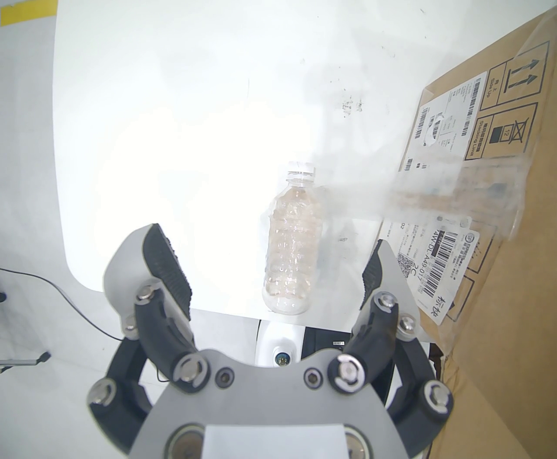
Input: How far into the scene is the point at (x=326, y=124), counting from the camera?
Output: 9.8 inches
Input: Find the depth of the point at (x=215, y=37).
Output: 9.2 inches
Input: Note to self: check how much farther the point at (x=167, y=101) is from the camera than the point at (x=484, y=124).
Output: 4.8 inches
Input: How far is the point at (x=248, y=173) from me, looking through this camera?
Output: 10.7 inches
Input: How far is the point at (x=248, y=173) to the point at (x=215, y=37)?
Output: 6.4 inches
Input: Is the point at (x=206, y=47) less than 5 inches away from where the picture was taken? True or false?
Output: false
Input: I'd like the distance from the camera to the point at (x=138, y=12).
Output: 9.0 inches
